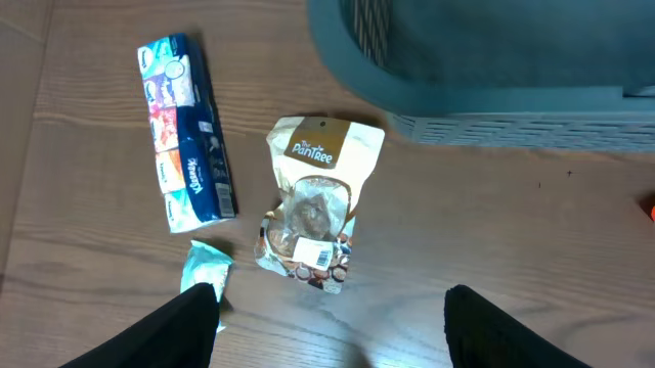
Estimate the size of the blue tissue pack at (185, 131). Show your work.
Physical span ~ 26.1 cm
Edges: (167, 37), (203, 225)
Span in the image = sqrt((203 - 167)**2 + (225 - 37)**2) = 191 px
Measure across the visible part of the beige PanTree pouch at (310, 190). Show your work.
Physical span ~ 21.0 cm
Edges: (287, 276), (330, 119)
Span in the image = sqrt((330 - 287)**2 + (276 - 119)**2) = 163 px
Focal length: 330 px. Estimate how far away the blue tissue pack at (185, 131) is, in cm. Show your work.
Depth = focal length * physical span / span in the image = 330 * 26.1 / 191 = 45.1 cm
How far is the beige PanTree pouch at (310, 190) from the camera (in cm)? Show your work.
Depth = focal length * physical span / span in the image = 330 * 21.0 / 163 = 42.5 cm
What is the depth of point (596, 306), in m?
0.392
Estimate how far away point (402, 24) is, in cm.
45.7
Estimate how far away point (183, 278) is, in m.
0.429
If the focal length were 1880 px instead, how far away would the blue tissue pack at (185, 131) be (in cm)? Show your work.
Depth = focal length * physical span / span in the image = 1880 * 26.1 / 191 = 256.9 cm
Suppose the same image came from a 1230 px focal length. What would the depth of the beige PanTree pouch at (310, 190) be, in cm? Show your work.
Depth = focal length * physical span / span in the image = 1230 * 21.0 / 163 = 158.5 cm
